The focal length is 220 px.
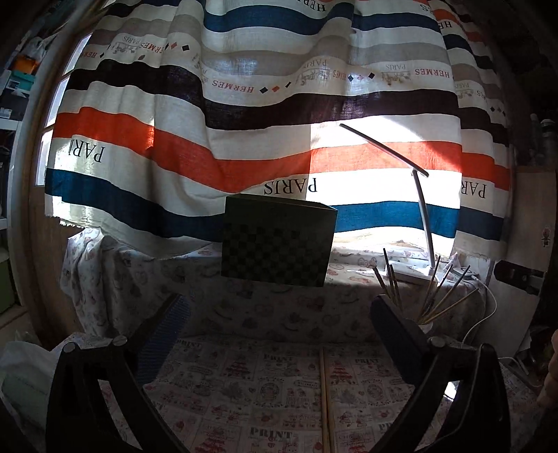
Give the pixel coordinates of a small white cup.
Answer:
(425,327)

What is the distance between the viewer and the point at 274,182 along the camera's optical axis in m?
0.466

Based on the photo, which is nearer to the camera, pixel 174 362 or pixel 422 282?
pixel 174 362

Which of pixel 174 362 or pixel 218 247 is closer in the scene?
pixel 174 362

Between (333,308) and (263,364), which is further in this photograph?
(333,308)

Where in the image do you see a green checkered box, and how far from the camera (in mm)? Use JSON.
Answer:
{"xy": [277, 240], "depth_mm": 330}

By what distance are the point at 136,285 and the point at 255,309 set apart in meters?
0.260

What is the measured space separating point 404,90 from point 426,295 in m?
0.463

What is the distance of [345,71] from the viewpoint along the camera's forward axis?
0.372m

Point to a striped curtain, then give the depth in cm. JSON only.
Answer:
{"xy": [244, 139], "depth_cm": 36.3}

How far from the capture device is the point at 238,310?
0.378 meters

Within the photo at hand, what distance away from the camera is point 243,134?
364mm

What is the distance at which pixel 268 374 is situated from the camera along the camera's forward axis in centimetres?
29.9

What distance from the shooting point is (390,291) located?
361mm

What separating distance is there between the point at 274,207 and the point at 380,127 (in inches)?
12.95

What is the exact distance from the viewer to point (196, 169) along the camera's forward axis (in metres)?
0.352

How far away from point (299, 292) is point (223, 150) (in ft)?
0.971

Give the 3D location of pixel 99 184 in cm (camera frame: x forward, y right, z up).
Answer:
(32.8, -37.7, 10.2)

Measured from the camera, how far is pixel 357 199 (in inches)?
18.25

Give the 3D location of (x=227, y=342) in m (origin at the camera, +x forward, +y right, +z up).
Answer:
(0.370, -0.098, -0.212)
